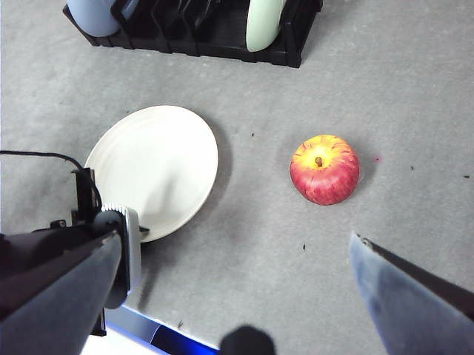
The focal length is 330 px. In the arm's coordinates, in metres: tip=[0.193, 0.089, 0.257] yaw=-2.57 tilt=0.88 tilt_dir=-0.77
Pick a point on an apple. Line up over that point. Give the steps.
Apple: at (325, 170)
Where the gripper would land: (303, 308)
Gap right in the picture ≈ 0.038 m
Gap up in the picture ≈ 0.120 m
Picture right, in the arm's axes = (cos(yaw), sin(yaw)) = (cos(-2.57), sin(-2.57)) = (-0.841, -0.541)
Picture up, in the arm's axes = (-sin(yaw), cos(yaw)) = (0.541, -0.841)
Move = gap right × picture right + gap up × picture up = 0.038 × (-0.841, -0.541) + 0.120 × (0.541, -0.841) = (0.033, -0.121) m
Target = tip + move = (0.193, 0.089) + (0.033, -0.121) = (0.226, -0.032) m
Distance to move = √(0.033² + (-0.121)²) = 0.125 m
Lined up before the move (within 0.02 m)? 0.125 ≥ 0.02, so no
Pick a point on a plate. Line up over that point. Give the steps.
Plate: at (152, 166)
Where the gripper would land: (303, 308)
Gap right in the picture ≈ -0.198 m
Gap up in the picture ≈ 0.190 m
Picture right, in the arm's axes = (cos(yaw), sin(yaw)) = (cos(-2.57), sin(-2.57)) = (-0.841, -0.541)
Picture up, in the arm's axes = (-sin(yaw), cos(yaw)) = (0.541, -0.841)
Move = gap right × picture right + gap up × picture up = -0.198 × (-0.841, -0.541) + 0.190 × (0.541, -0.841) = (0.269, -0.053) m
Target = tip + move = (0.193, 0.089) + (0.269, -0.053) = (0.462, 0.036) m
Distance to move = √(0.269² + (-0.053)²) = 0.274 m
Lined up before the move (within 0.02 m)? 0.274 ≥ 0.02, so no
